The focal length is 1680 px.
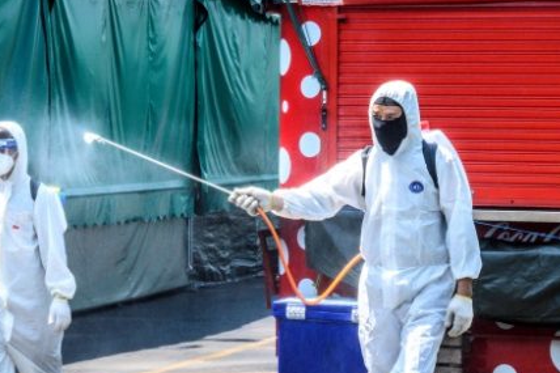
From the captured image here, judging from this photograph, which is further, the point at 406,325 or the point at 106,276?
the point at 106,276

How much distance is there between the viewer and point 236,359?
13.7 metres

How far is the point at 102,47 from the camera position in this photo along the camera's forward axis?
1712 centimetres

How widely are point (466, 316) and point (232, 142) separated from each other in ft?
40.0

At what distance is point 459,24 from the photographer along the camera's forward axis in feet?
37.1

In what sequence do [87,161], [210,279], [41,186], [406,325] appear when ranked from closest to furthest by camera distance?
[406,325], [41,186], [87,161], [210,279]

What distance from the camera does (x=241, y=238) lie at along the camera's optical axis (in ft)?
68.2

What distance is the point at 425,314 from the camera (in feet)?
27.5

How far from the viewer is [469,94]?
1138 centimetres

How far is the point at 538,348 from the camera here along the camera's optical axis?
11.3 meters

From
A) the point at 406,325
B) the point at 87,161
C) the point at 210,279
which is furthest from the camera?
the point at 210,279

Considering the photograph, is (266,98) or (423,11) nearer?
(423,11)

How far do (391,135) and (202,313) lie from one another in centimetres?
878

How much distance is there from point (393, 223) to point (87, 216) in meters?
8.31

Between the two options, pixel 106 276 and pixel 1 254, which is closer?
pixel 1 254

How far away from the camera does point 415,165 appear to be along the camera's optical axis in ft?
28.3

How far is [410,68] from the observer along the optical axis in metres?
11.4

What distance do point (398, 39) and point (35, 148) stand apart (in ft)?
17.4

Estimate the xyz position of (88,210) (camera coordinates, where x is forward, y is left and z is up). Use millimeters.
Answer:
(16517, 1890, -233)

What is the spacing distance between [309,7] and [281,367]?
2470 mm

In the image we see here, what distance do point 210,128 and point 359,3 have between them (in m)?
8.30

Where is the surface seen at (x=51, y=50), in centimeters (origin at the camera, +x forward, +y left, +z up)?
(1601, 219, 130)

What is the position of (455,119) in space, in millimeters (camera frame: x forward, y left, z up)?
(11433, -1190, 452)
